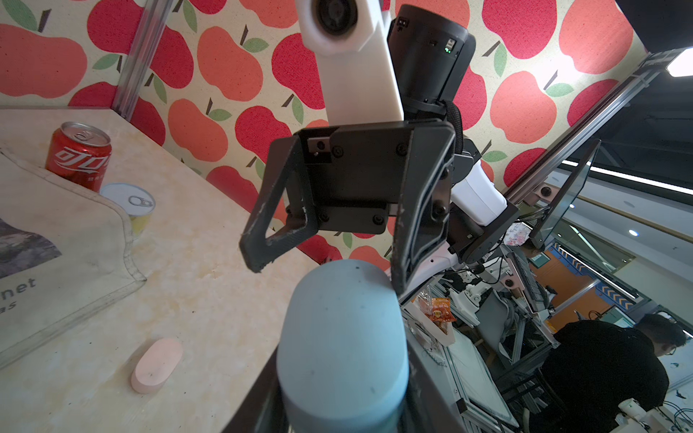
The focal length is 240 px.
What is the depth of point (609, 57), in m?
0.589
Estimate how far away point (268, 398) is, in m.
0.067
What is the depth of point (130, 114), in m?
0.710
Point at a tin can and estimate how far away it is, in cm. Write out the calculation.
Location: (78, 158)
Edge pixels: (70, 180), (87, 125)
Size in the image = √((87 − 70)² + (180 − 125)²) = 58 px
Physical size ≈ 8.5 cm
Distance = focal length × physical size / size in the image = 240 × 8.5 / 58 = 35.2 cm
